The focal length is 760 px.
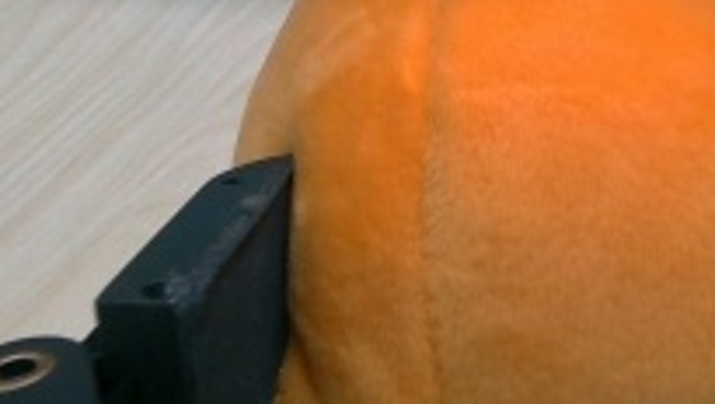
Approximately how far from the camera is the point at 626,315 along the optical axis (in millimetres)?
71

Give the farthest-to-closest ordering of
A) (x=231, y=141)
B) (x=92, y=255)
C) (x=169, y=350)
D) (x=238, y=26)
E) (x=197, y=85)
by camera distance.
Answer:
1. (x=238, y=26)
2. (x=197, y=85)
3. (x=231, y=141)
4. (x=92, y=255)
5. (x=169, y=350)

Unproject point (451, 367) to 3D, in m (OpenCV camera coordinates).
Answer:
(0.009, 0.016, 0.075)

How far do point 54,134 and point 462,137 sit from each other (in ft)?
0.78

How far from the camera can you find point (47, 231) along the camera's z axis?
249 millimetres

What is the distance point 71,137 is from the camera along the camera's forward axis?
0.28m

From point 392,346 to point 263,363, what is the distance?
0.01 m

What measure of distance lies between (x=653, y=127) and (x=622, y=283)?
1.6 cm

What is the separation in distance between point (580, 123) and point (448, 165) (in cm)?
1.4

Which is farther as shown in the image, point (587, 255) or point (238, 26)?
point (238, 26)

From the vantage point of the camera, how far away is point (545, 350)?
0.07 meters

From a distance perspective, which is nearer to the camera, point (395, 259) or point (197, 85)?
point (395, 259)

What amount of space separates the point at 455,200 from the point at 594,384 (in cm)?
2.2

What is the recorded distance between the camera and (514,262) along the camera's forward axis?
73mm

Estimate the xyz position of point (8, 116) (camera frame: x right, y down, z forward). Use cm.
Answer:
(-12.2, -3.1, 29.3)

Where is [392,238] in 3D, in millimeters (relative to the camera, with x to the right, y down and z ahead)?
(4, 4, 78)

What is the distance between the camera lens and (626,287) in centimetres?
7.1

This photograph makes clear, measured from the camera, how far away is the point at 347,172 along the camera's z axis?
82mm

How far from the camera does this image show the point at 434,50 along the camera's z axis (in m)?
0.08

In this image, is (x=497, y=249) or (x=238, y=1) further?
(x=238, y=1)

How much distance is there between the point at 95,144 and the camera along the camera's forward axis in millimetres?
275

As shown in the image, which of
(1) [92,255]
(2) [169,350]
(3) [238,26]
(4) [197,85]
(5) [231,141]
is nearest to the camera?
(2) [169,350]

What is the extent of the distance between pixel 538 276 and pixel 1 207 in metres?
0.23
